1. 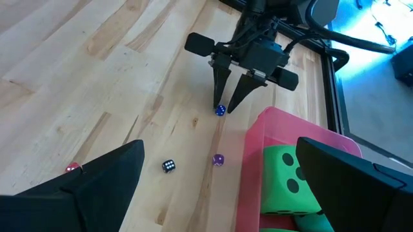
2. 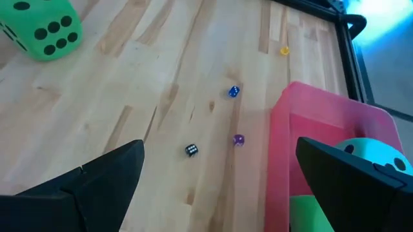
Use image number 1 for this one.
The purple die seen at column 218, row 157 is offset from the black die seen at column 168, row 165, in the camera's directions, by 7cm right, 0cm up and 3cm forward.
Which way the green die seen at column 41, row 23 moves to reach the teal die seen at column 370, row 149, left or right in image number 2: right.
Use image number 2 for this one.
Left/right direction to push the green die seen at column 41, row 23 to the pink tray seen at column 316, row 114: right.
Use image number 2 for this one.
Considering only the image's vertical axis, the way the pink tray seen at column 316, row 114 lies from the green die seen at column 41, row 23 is down.
